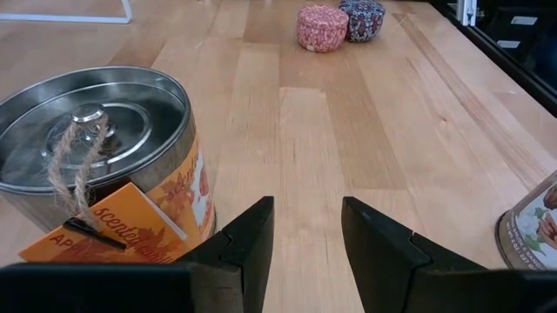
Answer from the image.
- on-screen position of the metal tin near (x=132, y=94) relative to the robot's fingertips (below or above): above
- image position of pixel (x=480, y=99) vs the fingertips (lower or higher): higher
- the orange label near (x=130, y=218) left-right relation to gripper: left
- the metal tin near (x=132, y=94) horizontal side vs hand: left
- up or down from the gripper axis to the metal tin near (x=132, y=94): up
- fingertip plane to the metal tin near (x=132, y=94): 3.2 centimeters
